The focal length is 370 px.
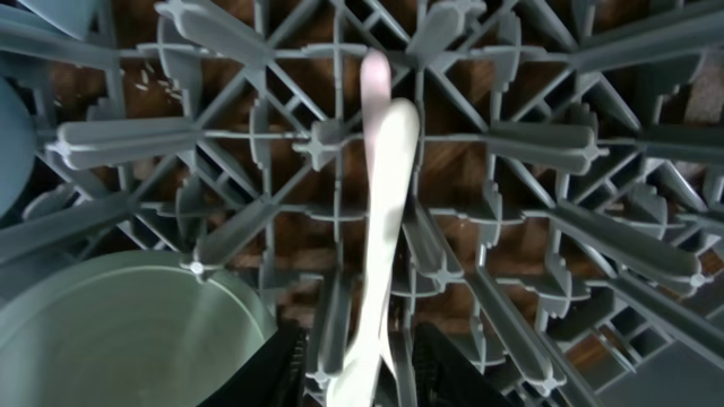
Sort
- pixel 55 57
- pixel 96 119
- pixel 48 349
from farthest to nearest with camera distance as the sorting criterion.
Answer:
1. pixel 96 119
2. pixel 55 57
3. pixel 48 349

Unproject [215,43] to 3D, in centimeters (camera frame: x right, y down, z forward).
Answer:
(-4.6, -5.2, 11.8)

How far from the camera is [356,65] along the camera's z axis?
0.169m

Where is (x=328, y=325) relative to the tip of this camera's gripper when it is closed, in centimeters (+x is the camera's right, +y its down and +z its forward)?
(-1.2, 1.4, 5.3)

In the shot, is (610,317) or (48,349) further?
(610,317)

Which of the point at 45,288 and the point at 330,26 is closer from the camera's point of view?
the point at 45,288

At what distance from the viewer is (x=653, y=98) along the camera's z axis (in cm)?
17.0

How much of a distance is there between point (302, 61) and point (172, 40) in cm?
5.6

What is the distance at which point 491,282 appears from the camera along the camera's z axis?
0.179 metres

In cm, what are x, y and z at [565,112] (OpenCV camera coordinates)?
(10.0, -4.4, 17.6)

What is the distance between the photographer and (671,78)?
0.535 feet

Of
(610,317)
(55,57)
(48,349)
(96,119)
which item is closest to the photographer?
(48,349)

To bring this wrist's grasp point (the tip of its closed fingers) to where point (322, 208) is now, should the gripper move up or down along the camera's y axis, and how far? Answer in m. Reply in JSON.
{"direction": "up", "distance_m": 0.032}

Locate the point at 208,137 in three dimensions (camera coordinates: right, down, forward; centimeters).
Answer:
(-7.3, -3.2, 17.8)

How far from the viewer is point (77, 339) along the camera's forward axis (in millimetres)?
118

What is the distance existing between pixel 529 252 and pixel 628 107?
8.5cm

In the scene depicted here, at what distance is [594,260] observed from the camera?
19.1 cm

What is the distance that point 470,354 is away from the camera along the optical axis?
19.9 cm

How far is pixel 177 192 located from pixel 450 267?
0.133 metres

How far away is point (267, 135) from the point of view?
17.0cm

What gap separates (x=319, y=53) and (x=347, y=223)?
0.085 meters

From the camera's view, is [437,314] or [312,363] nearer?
[312,363]

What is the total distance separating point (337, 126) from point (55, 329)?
12.8 cm

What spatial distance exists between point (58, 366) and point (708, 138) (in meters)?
0.254

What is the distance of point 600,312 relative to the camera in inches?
7.74

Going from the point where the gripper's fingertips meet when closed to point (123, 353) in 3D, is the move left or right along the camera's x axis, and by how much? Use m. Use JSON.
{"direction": "left", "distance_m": 0.079}

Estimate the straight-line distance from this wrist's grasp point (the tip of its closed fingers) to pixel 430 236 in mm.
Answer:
59
